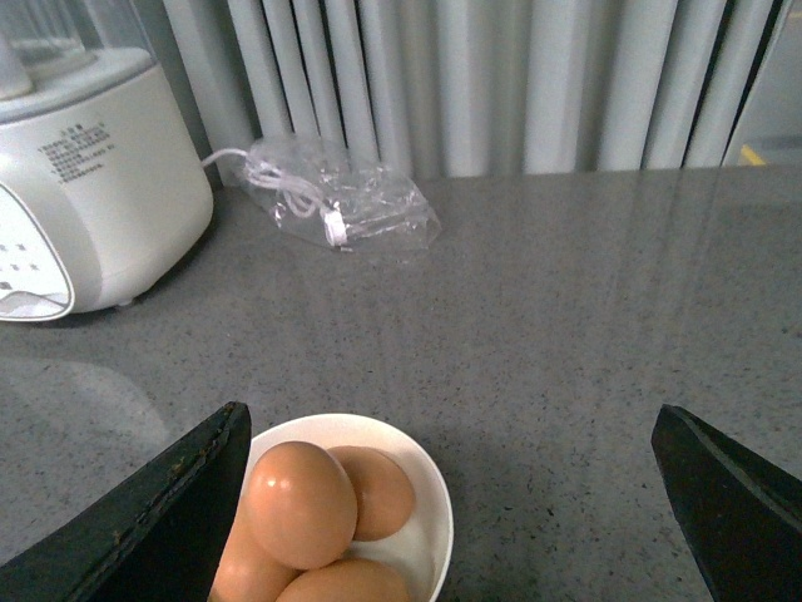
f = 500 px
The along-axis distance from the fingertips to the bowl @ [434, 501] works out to 7.4 cm.
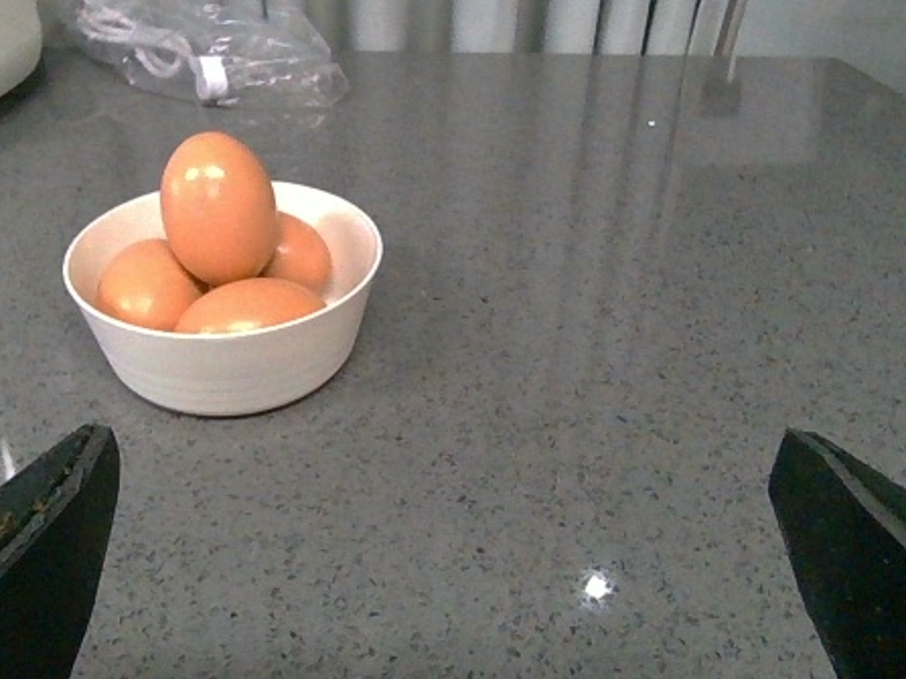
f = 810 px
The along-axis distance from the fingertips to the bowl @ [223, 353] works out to 13.9 cm.
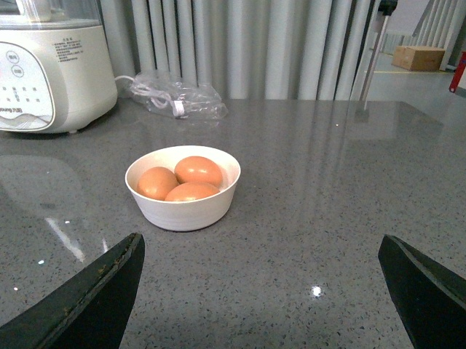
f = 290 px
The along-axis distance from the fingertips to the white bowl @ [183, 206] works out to 13.6 cm.
